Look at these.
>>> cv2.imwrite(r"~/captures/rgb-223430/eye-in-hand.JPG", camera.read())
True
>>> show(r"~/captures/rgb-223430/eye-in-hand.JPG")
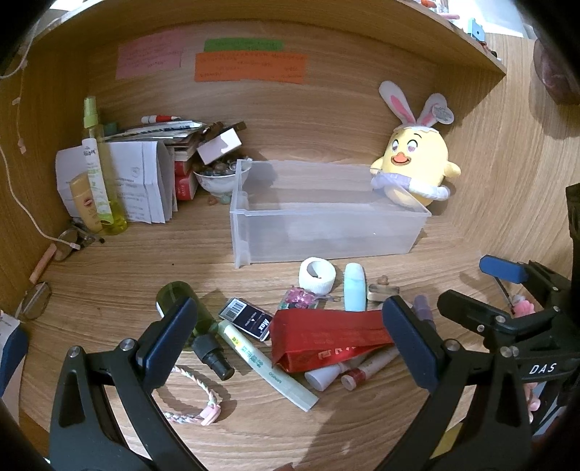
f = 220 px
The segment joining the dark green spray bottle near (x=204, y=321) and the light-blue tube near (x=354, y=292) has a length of 152 mm.
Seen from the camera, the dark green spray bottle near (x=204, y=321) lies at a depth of 160 mm.
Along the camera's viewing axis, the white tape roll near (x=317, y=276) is 240 mm out.
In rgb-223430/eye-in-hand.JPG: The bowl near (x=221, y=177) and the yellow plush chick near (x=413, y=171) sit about 341 mm from each other.
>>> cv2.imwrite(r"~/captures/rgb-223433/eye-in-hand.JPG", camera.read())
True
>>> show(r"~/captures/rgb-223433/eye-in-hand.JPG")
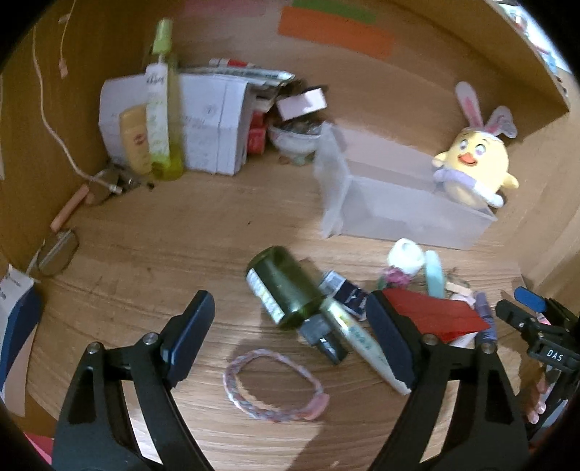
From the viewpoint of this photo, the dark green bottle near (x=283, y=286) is 145 mm away.
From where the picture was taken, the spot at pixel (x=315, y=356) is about 148 mm away.
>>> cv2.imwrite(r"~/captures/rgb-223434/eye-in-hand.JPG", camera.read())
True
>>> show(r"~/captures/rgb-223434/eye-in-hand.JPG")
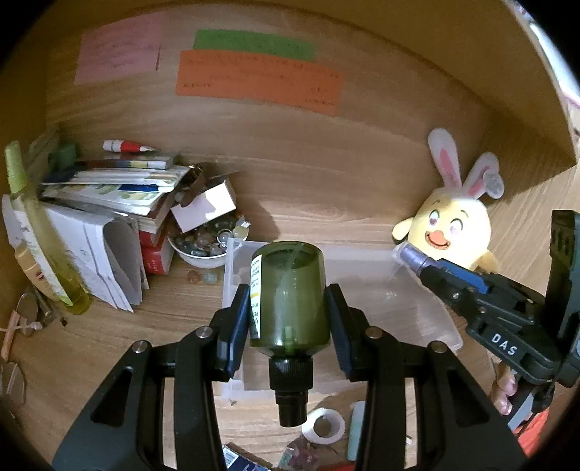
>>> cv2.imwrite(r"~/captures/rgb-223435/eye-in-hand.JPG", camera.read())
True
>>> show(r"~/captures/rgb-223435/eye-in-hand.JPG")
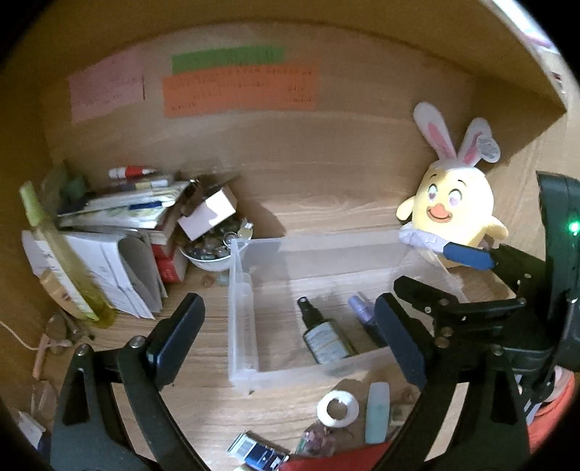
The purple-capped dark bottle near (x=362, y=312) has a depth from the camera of 245 mm.
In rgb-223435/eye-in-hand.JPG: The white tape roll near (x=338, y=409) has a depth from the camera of 169 mm.
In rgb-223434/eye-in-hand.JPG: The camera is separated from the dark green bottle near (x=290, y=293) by 95 mm.
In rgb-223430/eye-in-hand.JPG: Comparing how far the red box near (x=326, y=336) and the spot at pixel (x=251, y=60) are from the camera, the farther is the spot at pixel (x=251, y=60).
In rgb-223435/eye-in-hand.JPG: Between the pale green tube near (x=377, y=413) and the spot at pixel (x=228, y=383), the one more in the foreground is the pale green tube near (x=377, y=413).
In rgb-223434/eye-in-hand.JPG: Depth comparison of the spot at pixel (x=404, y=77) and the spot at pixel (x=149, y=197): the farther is the spot at pixel (x=404, y=77).
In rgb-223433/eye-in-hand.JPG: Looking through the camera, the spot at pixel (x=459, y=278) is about 207 mm away.
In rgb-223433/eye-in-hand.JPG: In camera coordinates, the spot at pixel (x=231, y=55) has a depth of 289 mm.
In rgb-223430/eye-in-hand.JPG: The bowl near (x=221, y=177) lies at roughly 341 mm from the camera.
